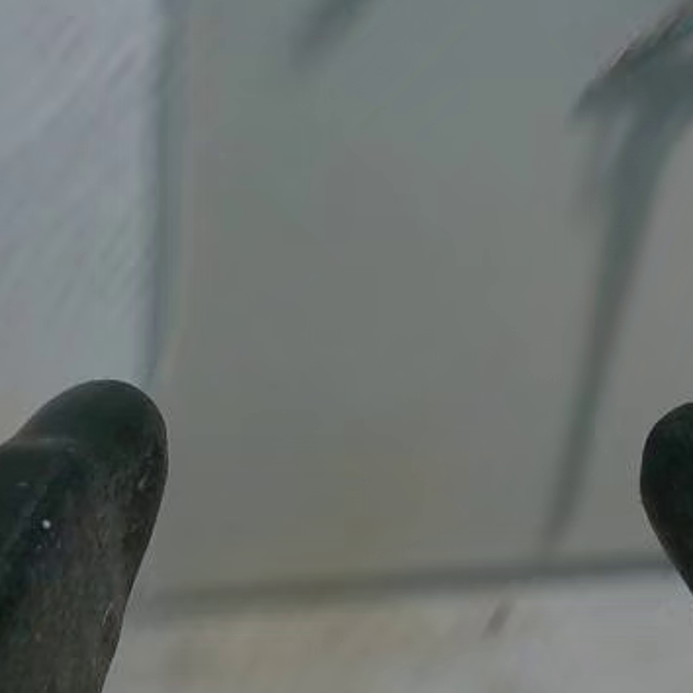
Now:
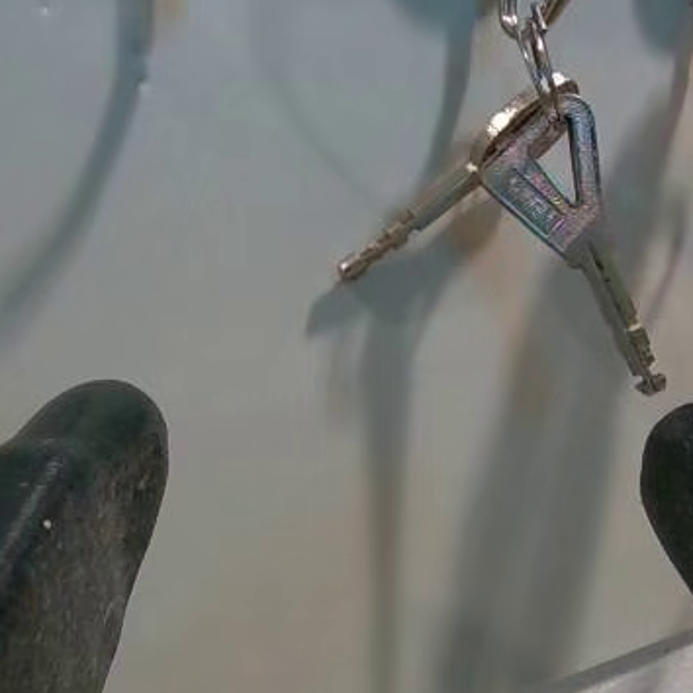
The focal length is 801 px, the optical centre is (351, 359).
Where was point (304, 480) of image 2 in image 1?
[537, 276]
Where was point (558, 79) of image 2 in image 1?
out of view
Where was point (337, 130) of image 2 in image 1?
out of view
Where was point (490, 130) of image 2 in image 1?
out of view
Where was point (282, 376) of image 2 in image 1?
[539, 161]
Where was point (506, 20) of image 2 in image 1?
out of view
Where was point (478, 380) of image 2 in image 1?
out of view
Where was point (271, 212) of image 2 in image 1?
out of view
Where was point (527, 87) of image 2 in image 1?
out of view
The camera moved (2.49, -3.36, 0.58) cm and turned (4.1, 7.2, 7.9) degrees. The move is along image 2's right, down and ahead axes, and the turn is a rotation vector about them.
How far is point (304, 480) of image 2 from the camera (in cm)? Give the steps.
In image 1: (537, 276)
Lens distortion: small
Corrected for the turn = (537, 276) rotated by (-4.1, -7.2, -7.9) degrees = (424, 317)
Shift in y = 317 − 480 = -163 px
Pixels from centre = 317 − 359 = -42 px
Depth = (focal length × move down − pixels from centre × move ahead) ÷ shift = (801 × (-3.36) − (-42) × 0.58) ÷ (-163) = (-2691.36 − (-24.36)) ÷ (-163) = -2667 ÷ (-163) = 16.4 cm
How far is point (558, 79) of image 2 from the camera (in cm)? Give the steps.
In image 1: out of view, so can't triangulate
Depth by eye ≈ 14.8 cm
